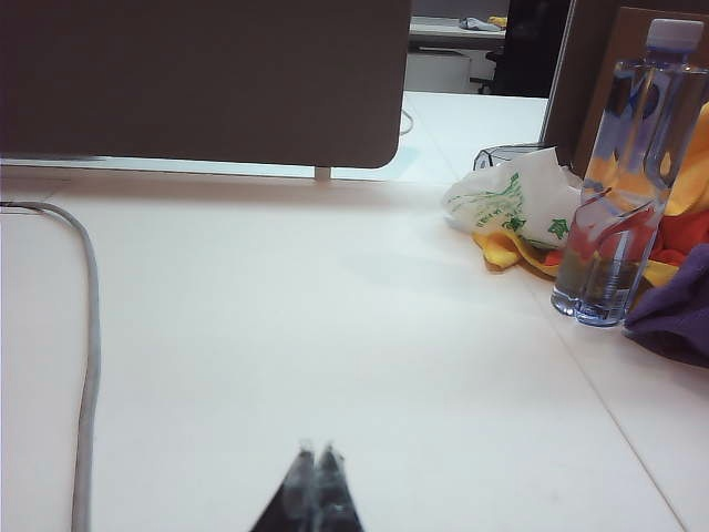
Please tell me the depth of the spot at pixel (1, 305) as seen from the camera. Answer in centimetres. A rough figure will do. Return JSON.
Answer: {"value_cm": 42}
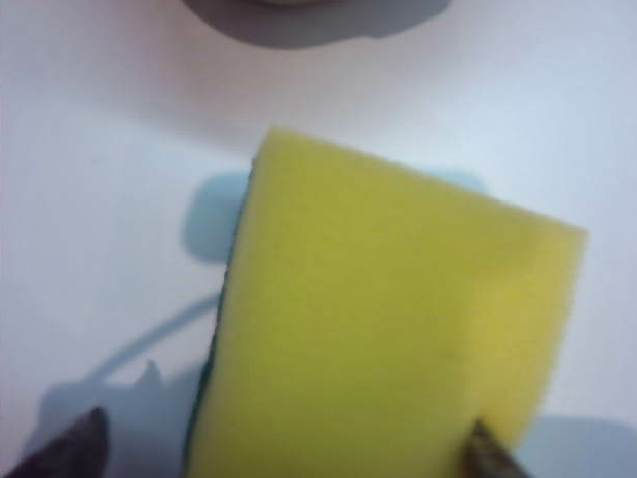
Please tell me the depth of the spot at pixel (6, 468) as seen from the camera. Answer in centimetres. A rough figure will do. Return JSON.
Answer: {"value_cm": 13}
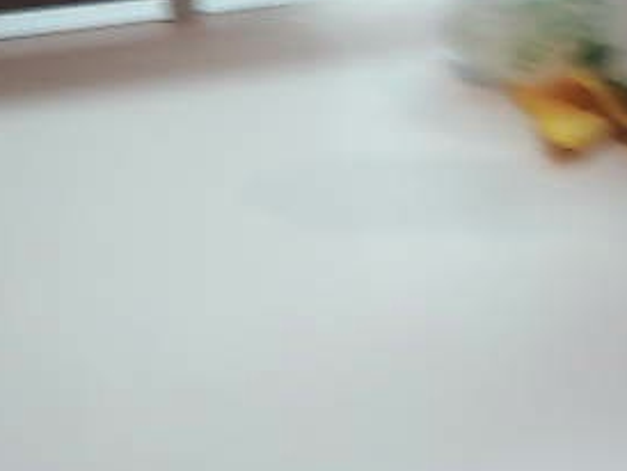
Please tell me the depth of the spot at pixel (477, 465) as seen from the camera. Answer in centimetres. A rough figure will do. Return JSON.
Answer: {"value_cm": 34}
